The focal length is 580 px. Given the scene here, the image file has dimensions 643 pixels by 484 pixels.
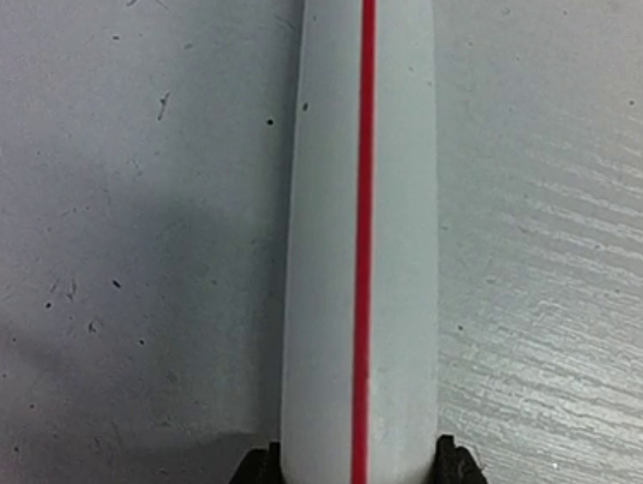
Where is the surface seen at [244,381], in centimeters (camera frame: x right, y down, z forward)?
(-1.4, 2.6, 10.6)

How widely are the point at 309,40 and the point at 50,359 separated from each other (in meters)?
0.083

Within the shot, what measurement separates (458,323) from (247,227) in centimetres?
4.4

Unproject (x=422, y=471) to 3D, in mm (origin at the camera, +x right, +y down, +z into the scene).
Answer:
(15, 36, 87)

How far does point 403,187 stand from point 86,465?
0.268 feet

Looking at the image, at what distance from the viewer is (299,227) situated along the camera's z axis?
103mm

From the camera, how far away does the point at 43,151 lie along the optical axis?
0.118 meters

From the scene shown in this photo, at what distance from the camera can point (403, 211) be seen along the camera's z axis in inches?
3.91

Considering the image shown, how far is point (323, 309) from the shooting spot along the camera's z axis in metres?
0.095

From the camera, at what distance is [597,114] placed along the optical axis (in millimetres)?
111

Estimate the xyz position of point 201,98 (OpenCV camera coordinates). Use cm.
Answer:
(-2.5, -2.9, 11.8)

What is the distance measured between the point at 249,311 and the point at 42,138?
61 millimetres

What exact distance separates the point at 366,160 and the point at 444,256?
0.024 metres

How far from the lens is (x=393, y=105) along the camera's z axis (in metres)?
0.103

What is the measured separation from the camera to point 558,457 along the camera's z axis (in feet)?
0.325

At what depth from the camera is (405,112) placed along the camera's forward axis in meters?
0.105

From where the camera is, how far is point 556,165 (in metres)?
0.110

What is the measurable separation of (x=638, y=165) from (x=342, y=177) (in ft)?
0.206
